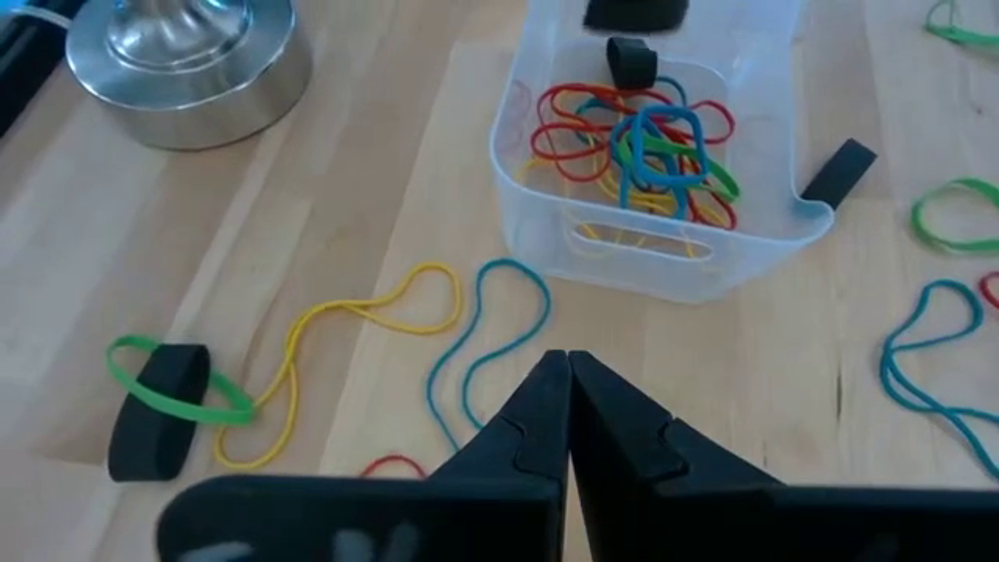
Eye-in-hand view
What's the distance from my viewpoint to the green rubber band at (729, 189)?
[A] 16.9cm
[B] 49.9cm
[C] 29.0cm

C

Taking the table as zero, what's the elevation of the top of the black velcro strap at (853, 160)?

1.5cm

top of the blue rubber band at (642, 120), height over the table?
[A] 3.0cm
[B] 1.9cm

A

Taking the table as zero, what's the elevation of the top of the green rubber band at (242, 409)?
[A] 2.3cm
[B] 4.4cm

A

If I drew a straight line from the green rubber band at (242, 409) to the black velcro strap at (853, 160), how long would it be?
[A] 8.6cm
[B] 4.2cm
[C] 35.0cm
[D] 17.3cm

C

